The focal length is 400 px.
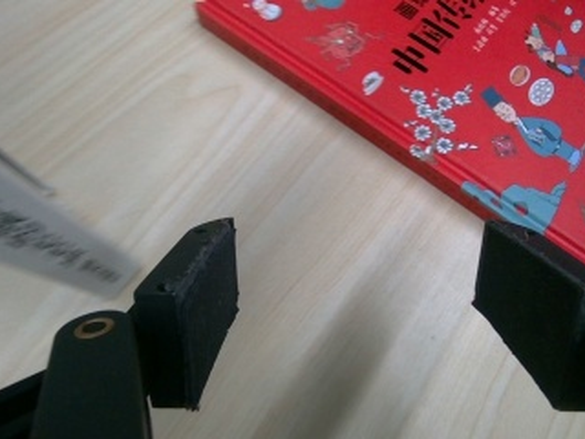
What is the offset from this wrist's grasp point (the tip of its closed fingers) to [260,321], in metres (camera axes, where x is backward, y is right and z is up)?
(-0.030, -0.030, -0.029)

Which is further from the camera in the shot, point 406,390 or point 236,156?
point 236,156

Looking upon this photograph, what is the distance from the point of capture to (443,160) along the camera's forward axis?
15.6cm

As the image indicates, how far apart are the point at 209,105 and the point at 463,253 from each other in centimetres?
12.2

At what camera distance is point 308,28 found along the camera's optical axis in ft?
0.580

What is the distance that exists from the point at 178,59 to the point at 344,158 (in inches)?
3.43

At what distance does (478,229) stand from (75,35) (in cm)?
19.4

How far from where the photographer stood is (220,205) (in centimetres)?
15.7

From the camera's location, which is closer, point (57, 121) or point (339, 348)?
point (339, 348)

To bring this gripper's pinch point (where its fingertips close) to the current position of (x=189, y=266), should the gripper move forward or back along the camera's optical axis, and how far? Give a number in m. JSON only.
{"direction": "back", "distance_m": 0.036}

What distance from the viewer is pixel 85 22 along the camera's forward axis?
0.187 meters

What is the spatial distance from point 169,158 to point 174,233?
0.105 ft

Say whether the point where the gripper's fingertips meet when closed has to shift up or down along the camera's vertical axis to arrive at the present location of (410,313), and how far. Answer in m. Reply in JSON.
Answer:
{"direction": "down", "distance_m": 0.027}

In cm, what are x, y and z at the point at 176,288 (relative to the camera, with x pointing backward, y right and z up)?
(-7.0, -2.0, -1.2)

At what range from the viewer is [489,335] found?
14.2cm

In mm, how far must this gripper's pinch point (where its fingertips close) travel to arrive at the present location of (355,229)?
43

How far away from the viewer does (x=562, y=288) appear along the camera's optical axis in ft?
0.226

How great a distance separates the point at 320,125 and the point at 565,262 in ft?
0.385

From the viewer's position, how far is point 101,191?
0.518 ft

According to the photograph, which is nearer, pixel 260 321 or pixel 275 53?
pixel 260 321

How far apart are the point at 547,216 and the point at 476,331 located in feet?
0.177

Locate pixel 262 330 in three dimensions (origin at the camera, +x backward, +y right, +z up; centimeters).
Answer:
(-14.1, -1.0, -3.9)

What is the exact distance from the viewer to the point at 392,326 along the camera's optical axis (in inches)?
5.61

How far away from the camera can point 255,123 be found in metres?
0.171

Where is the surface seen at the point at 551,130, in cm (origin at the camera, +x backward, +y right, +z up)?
(-16.2, 11.2, 3.8)
